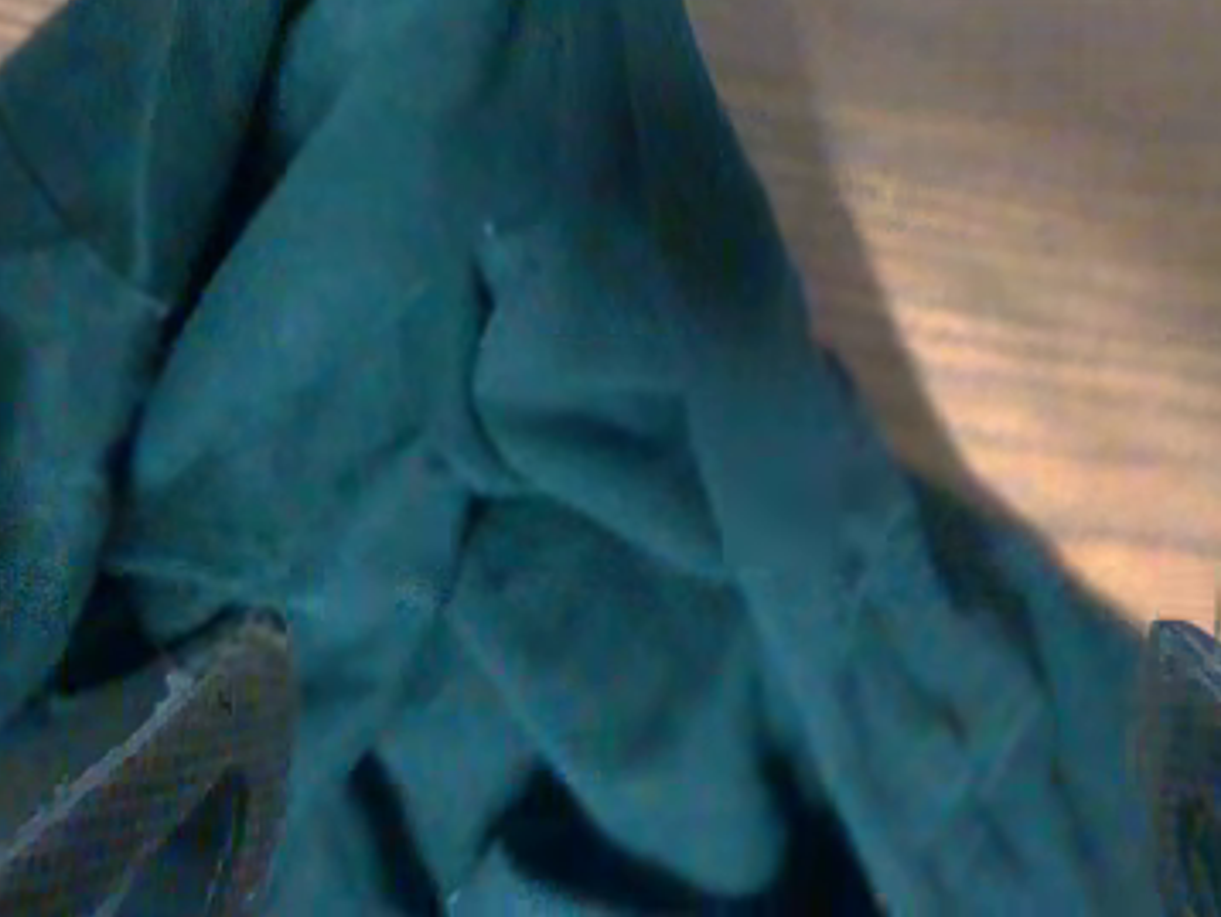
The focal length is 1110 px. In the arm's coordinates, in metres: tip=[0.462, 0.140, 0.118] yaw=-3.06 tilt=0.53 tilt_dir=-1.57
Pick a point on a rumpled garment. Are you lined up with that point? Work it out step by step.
Rumpled garment: pixel (523, 444)
Where the gripper would land: (687, 559)
Error right in the image ≈ -0.029 m
Error up in the image ≈ 0.019 m
Image right, in the arm's axes = (cos(yaw), sin(yaw)) = (cos(-3.06), sin(-3.06)) = (-0.997, -0.082)
Image up, in the arm's axes = (-sin(yaw), cos(yaw)) = (0.082, -0.997)
Move = error right × image right + error up × image up = -0.029 × (-0.997, -0.082) + 0.019 × (0.082, -0.997) = (0.030, -0.017) m
New position = tip + move = (0.462, 0.140) + (0.030, -0.017) = (0.492, 0.123) m
Length of the move = √(0.030² + (-0.017)²) = 0.034 m
Lined up (within 0.02 m)? 0.034 ≥ 0.02, so no
